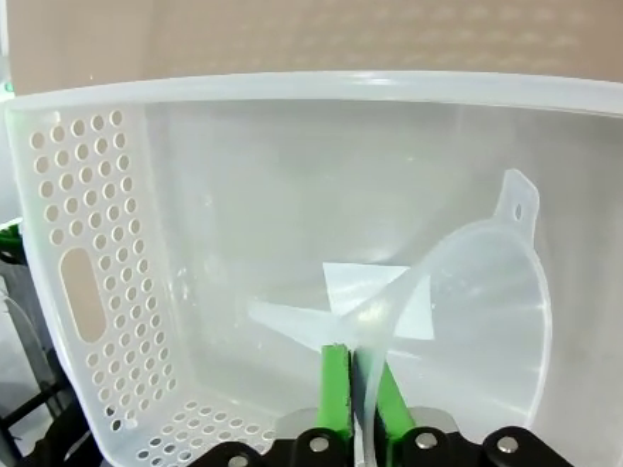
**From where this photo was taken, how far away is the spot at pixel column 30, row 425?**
Around 2401mm

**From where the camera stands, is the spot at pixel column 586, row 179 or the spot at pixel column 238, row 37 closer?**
The spot at pixel column 586, row 179

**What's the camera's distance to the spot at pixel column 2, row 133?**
Around 474mm

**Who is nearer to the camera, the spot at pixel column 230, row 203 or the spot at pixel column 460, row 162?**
The spot at pixel column 460, row 162

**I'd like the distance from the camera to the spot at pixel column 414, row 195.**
Around 208mm

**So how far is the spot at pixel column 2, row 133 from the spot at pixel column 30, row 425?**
Around 2565mm

